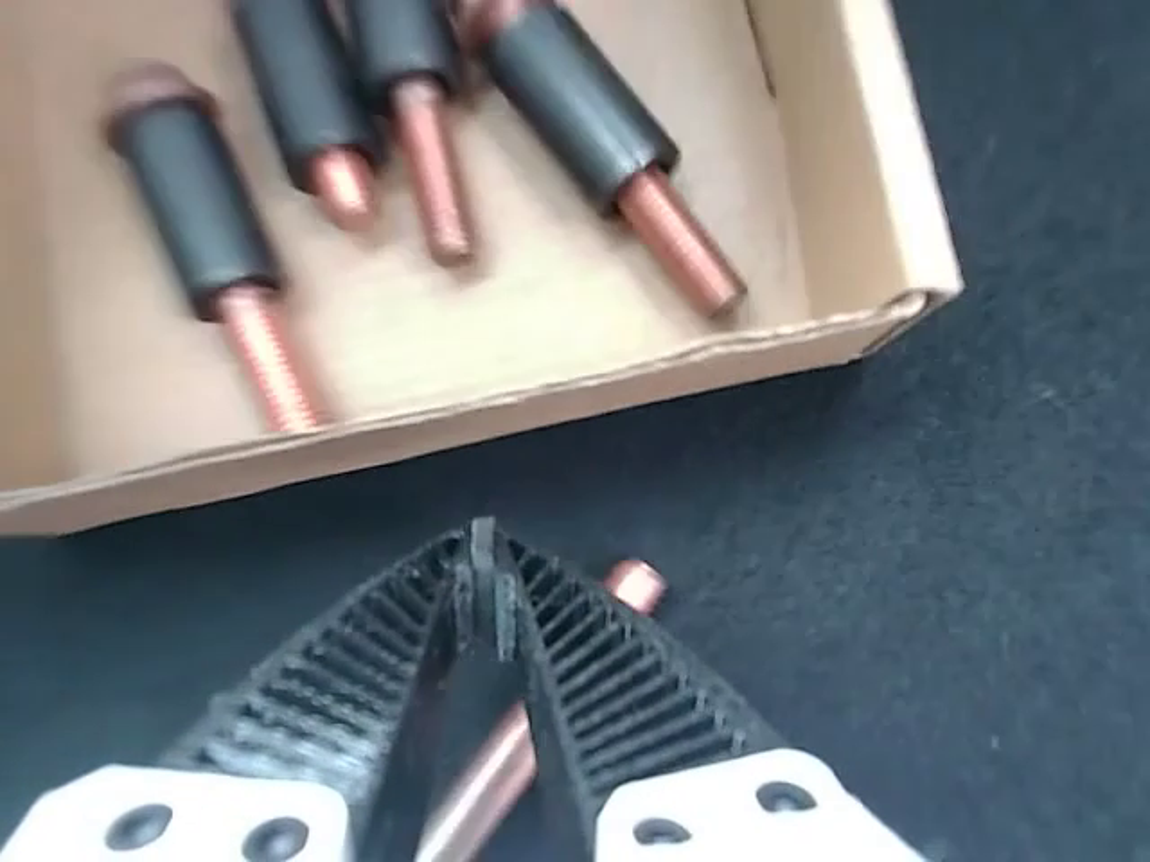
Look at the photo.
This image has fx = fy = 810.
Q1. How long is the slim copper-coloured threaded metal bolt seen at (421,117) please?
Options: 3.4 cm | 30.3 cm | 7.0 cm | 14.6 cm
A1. 3.4 cm

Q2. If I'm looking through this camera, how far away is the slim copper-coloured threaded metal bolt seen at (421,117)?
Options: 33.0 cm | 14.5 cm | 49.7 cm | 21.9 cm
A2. 14.5 cm

